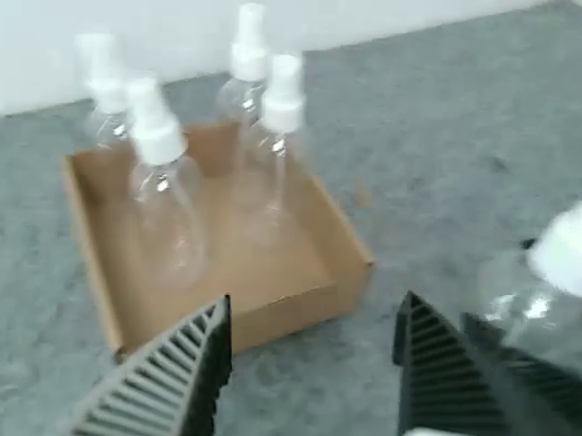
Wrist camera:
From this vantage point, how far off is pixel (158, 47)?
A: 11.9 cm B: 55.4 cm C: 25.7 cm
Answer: B
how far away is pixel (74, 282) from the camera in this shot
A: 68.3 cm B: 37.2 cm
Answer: B
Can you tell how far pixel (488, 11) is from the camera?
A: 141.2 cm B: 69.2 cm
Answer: B
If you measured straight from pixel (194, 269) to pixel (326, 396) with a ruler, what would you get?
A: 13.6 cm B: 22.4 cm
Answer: A
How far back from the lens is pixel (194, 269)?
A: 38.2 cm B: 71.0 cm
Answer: A
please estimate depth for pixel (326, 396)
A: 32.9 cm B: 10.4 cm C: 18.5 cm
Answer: A
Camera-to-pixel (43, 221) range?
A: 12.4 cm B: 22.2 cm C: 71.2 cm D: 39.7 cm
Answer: D
